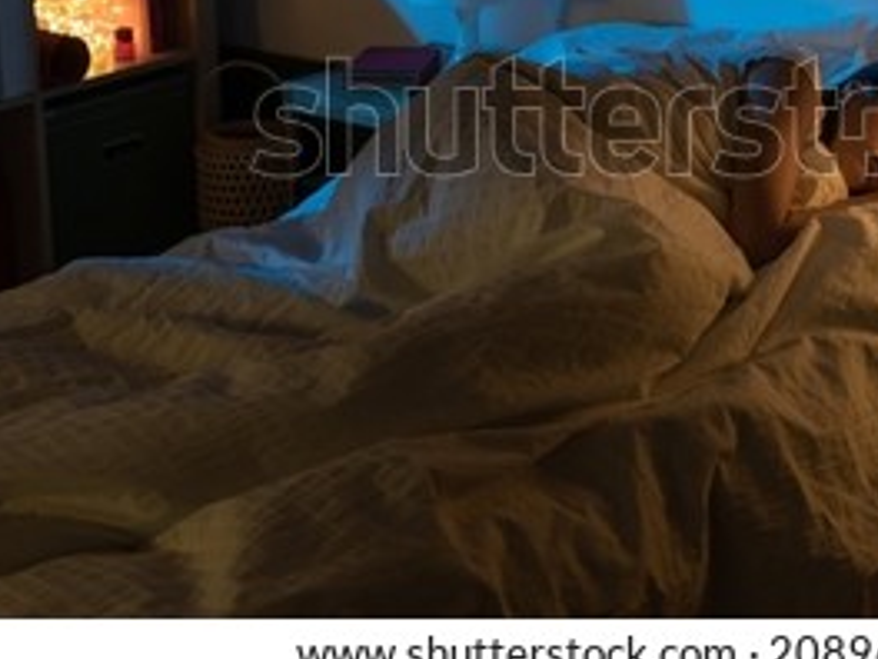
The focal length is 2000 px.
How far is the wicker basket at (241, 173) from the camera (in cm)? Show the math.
Endpoints: (244, 124), (244, 226)
Actual span ≈ 20.6 cm
Apparent span = 226 − 124 = 102 px
Depth = focal length × actual span / apparent span = 2000 × 20.6 / 102 = 403.9 cm
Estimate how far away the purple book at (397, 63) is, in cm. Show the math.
Endpoints: (350, 67), (443, 65)
Actual span ≈ 17.8 cm
Apparent span = √((443 − 350)² + (67 − 65)²) = 93 px
Depth = focal length × actual span / apparent span = 2000 × 17.8 / 93 = 382.8 cm
